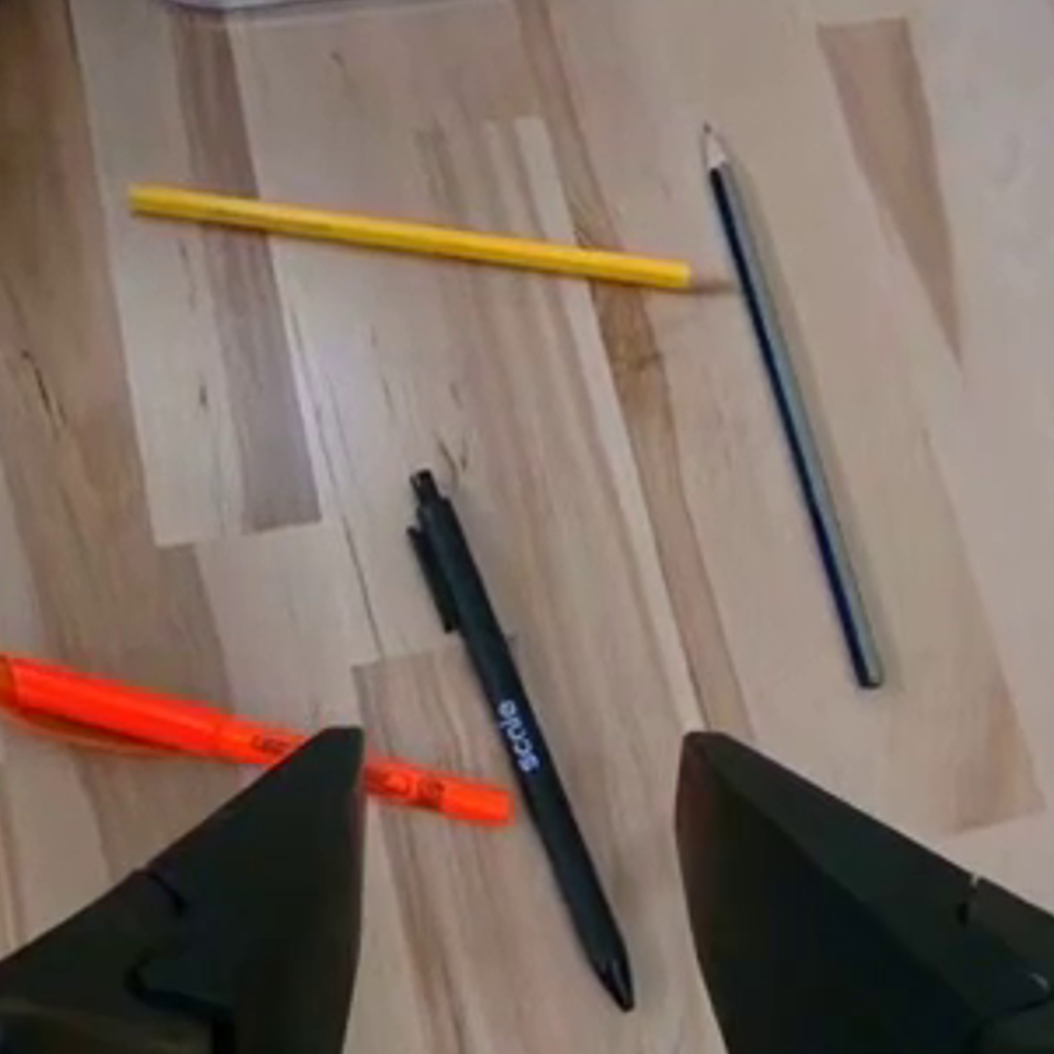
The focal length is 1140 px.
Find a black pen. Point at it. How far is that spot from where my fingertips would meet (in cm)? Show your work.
Where the fingertips would meet: at (543, 790), depth ≈ 11.0 cm
Black pen: at (519, 740), depth ≈ 29.0 cm
Ahead = object depth - fingertip depth = 29.0 - 11.0 = 18.0 cm
Right of the fingertips ≈ 1.1 cm
Down from the fingertips ≈ 1.9 cm
Total distance = sqrt(ahead^2 + right^2 + down^2) = sqrt(18.0^2 + 1.1^2 + 1.9^2) = 18.1 cm
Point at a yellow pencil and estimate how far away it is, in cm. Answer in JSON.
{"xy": [414, 239], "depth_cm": 32.2}
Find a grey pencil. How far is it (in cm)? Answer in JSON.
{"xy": [800, 425], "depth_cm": 32.4}
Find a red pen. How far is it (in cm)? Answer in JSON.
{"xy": [204, 723], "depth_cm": 28.5}
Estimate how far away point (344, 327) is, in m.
0.318
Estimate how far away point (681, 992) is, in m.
0.291
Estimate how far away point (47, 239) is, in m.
0.315
